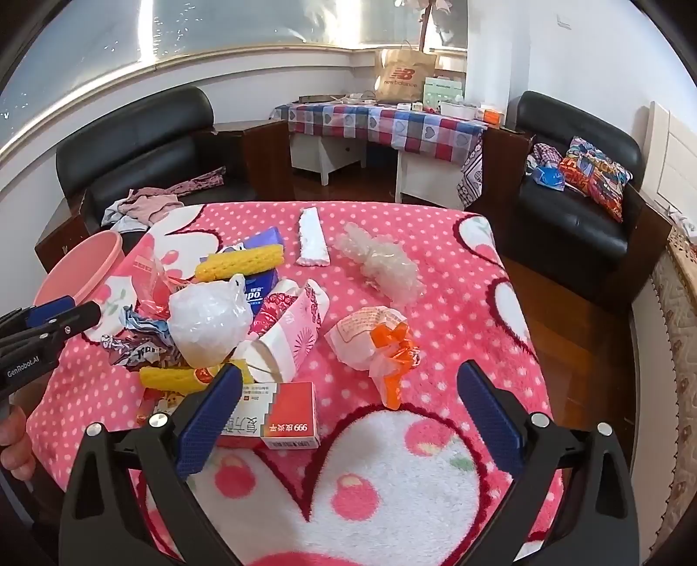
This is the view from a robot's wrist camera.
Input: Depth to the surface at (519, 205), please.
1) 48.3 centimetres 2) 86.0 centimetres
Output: 2
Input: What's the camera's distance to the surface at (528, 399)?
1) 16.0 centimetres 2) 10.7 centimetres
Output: 1
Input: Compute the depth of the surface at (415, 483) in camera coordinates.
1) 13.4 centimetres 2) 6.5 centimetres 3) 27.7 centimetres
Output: 1
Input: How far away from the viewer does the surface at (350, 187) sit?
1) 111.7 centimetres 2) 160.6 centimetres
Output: 2
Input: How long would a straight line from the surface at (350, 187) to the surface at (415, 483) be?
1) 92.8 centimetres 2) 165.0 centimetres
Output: 2
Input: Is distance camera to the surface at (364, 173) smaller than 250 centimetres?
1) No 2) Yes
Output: 2
